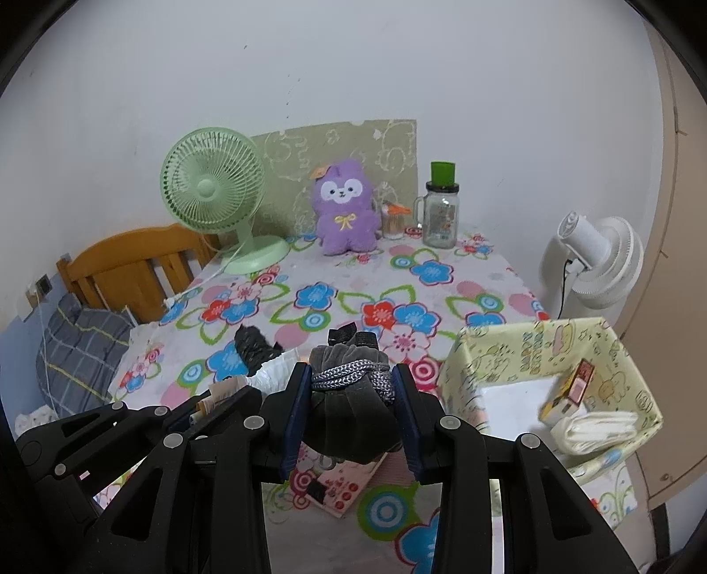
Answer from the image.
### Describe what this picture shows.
A gripper holds a dark grey pouch-like item above a table with a flowery cover, with a green fan, a purple plush toy, a glass jar and an open patterned box around it.

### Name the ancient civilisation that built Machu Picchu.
The Inca civilisation built Machu Picchu.

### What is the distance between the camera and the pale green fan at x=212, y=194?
41.3 cm.

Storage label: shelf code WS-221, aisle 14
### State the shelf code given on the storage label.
WS-221

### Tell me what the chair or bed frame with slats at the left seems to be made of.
Wood

